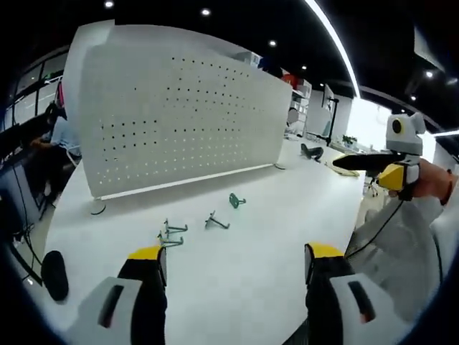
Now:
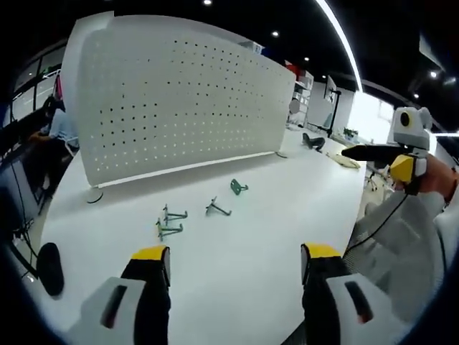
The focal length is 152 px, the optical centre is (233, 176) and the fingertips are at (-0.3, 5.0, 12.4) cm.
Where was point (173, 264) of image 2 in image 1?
[170, 268]
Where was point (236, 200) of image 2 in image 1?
[234, 213]
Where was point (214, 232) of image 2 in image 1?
[214, 245]
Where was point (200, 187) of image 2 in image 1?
[199, 201]
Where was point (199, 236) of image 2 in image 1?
[198, 249]
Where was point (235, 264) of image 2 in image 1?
[233, 274]
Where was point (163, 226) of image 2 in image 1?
[164, 239]
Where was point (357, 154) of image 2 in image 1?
[351, 163]
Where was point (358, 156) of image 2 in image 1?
[352, 165]
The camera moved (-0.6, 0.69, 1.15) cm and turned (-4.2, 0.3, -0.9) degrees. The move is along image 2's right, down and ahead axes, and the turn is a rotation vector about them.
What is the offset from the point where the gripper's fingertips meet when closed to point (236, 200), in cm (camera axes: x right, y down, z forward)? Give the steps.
In image 1: (234, 213)
Lens distortion: small
With the camera's turn undone = (234, 213) rotated by (4.2, -0.3, 0.9) degrees = (233, 201)
Disparity in x = 233 - 236 = -3 px, too small to triangulate
Estimated depth ≈ 32.7 cm
Right of the camera = (x - centre x) * depth / focal length = (236 - 233) * 32.7 / 152 = 0.6 cm
Down from the camera = (y - centre y) * depth / focal length = (200 - 176) * 32.7 / 152 = 5.2 cm
Offset = (right, down, depth) - fingertips = (0.6, 5.2, 32.7) - (-0.3, 5.0, 12.4) = (0.9, 0.2, 20.3) cm
Between the fingers? no
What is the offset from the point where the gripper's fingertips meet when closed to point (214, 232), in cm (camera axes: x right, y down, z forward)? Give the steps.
In image 1: (214, 245)
Lens distortion: small
With the camera's turn undone = (214, 245) rotated by (4.2, -0.3, 0.9) degrees = (213, 232)
Disparity in x = 213 - 214 = -1 px, too small to triangulate
Estimated depth ≈ 24.1 cm
Right of the camera ≈ -3.1 cm
Down from the camera ≈ 9.4 cm
Offset = (right, down, depth) - fingertips = (-3.1, 9.4, 24.1) - (-0.3, 5.0, 12.4) = (-2.8, 4.4, 11.7) cm
Between the fingers? no
